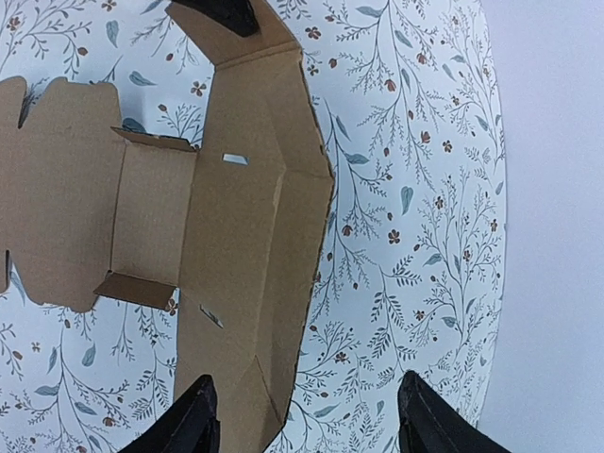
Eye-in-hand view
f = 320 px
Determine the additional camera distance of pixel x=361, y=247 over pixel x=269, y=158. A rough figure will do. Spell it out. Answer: Seventeen centimetres
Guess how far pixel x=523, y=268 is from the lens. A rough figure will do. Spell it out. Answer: Forty centimetres
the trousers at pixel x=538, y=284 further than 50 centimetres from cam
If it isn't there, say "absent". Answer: absent
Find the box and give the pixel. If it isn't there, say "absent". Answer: x=226, y=207
